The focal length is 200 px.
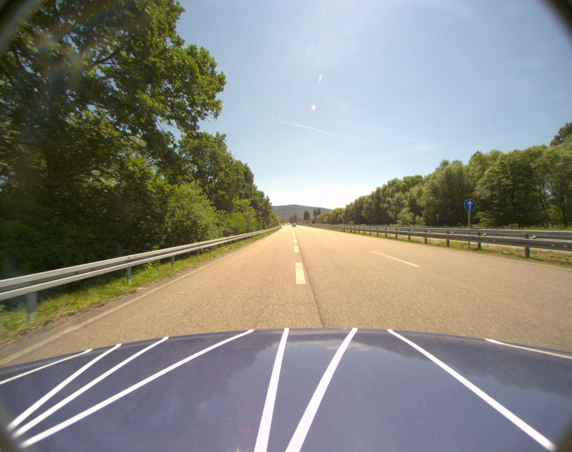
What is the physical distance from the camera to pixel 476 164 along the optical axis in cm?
3831

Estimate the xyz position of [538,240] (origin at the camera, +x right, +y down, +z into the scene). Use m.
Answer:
(9.82, 0.48, 7.84)

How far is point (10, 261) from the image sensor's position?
469 centimetres

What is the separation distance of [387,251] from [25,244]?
43.5 ft

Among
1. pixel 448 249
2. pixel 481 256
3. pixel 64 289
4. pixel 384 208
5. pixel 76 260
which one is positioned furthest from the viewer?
pixel 384 208

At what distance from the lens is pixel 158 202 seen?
957 cm

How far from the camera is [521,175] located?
91.3 feet

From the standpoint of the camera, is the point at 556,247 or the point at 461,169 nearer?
the point at 556,247

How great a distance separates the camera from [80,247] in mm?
6126

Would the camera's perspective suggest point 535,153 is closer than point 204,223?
No

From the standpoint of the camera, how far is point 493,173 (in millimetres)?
34046

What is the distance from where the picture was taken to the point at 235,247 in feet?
47.7

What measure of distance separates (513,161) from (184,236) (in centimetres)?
4339

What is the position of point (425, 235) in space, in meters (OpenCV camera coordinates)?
(9.29, 0.47, 13.52)

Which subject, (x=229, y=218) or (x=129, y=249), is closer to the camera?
(x=129, y=249)

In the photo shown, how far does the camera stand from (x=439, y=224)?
1494 inches

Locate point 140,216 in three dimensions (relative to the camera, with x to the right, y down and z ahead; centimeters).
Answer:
(-619, -50, 851)

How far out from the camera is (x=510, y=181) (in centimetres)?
2841

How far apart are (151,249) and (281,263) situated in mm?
5764

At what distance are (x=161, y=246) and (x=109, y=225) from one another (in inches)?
85.0

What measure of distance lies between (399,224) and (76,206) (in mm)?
53137

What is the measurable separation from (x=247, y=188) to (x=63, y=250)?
2722 cm

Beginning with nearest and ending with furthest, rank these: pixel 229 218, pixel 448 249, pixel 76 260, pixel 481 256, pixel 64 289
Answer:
pixel 64 289 < pixel 76 260 < pixel 481 256 < pixel 448 249 < pixel 229 218
